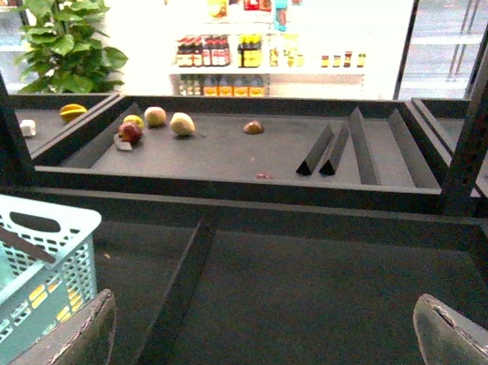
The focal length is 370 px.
the basket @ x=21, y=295 lateral offset relative to the gripper (inches):
left: 10.4
the basket depth (from camera) (inches):
17.0
